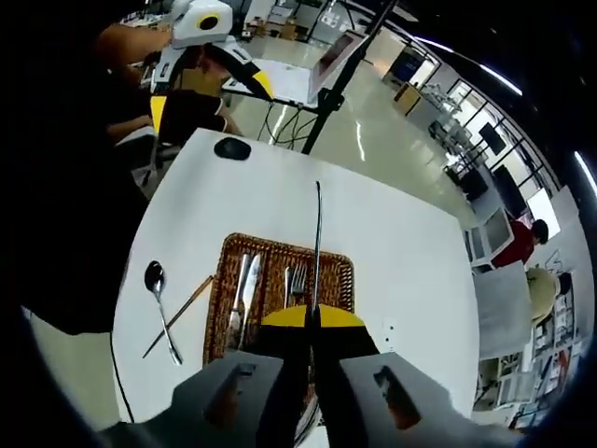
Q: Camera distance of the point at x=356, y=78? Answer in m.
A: Roughly 4.503 m.
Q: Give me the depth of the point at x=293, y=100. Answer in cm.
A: Maybe 45.3 cm.
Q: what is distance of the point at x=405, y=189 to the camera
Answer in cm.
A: 231.8 cm from the camera.
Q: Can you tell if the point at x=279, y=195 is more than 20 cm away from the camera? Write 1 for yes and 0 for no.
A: 1
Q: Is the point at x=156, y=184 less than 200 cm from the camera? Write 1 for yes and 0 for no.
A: 1
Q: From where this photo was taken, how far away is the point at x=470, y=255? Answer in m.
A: I'd say 1.403 m.
